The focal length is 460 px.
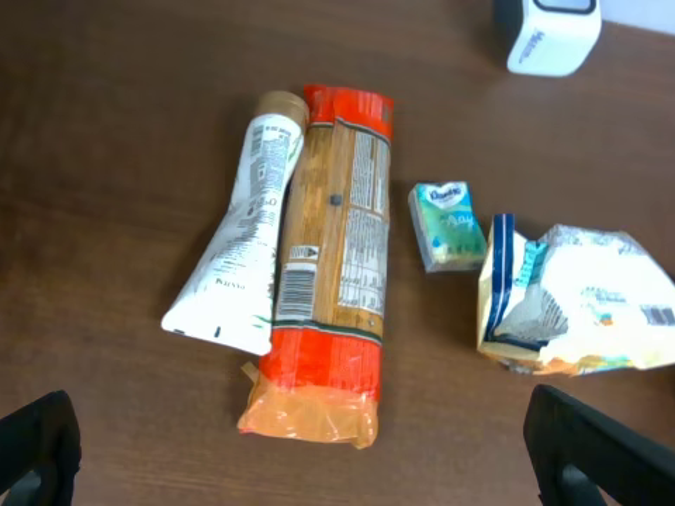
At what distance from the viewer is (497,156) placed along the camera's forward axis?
1.527ft

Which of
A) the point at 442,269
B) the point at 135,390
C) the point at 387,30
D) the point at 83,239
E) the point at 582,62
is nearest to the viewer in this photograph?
the point at 135,390

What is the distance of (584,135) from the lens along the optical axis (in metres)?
0.505

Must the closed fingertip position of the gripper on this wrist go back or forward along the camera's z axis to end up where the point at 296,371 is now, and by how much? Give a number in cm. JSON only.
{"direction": "forward", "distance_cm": 20.2}

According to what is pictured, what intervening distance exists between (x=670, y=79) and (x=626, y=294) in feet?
1.237

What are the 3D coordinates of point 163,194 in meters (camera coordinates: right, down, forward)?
(-0.146, -0.049, 0.372)

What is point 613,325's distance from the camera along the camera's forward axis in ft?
1.117

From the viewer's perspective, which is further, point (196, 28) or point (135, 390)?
point (196, 28)

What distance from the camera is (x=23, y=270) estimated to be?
320mm

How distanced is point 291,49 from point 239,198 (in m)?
0.213

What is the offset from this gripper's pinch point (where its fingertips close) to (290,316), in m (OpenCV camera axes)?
(-0.025, 0.010, 0.220)

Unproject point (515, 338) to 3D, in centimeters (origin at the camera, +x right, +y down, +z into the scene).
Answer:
(12.2, 5.9, 32.3)

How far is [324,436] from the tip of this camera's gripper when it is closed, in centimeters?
21.9

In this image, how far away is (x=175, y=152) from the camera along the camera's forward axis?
0.394 meters

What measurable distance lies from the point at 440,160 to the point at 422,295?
147mm

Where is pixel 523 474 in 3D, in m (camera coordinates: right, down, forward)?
(0.130, 0.155, 0.326)

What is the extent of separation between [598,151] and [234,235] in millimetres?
398

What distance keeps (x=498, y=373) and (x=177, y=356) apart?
240 mm

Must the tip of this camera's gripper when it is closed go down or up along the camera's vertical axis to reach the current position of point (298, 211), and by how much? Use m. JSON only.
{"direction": "up", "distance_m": 0.066}

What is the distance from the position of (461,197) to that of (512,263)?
82mm

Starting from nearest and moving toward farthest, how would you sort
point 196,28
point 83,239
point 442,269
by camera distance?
1. point 83,239
2. point 442,269
3. point 196,28

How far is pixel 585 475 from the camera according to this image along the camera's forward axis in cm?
8.2

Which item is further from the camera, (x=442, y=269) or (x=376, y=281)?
(x=442, y=269)

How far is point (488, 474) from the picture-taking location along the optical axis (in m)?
0.321

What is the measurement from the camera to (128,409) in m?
0.292

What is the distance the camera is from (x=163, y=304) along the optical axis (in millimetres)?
330

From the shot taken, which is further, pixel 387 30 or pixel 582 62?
pixel 582 62
